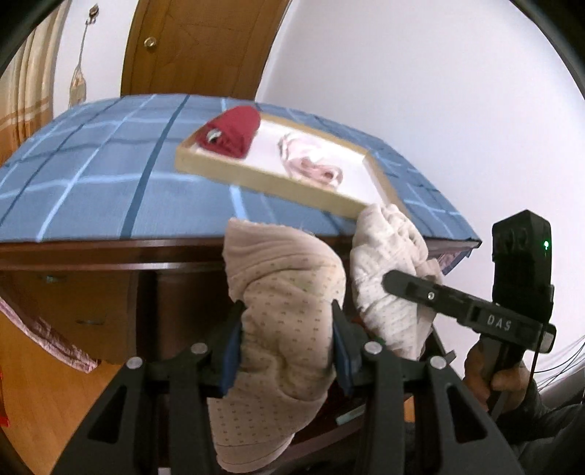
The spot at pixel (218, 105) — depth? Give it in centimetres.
~47.0 cm
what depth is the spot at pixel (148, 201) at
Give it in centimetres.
~18.8 cm
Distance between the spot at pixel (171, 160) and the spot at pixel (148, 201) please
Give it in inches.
~3.5 in
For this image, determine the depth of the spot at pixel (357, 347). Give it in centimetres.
~8.4 cm
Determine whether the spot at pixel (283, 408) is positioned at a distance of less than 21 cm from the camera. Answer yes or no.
Yes
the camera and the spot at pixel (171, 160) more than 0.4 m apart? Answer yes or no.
No
